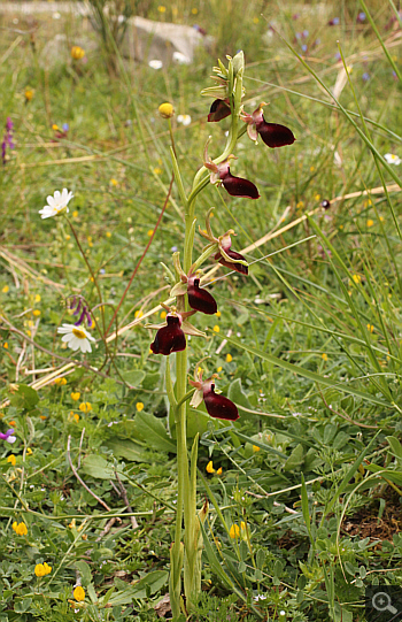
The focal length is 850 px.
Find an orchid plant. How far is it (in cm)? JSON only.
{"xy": [188, 305], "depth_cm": 43.4}
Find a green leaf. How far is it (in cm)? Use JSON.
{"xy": [304, 371], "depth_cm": 51.3}
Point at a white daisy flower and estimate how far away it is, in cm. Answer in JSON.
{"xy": [76, 337], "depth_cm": 63.3}
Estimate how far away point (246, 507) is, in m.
0.53
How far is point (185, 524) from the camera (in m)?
0.46
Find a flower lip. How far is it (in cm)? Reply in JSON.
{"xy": [275, 133], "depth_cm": 41.9}
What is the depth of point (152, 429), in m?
0.60
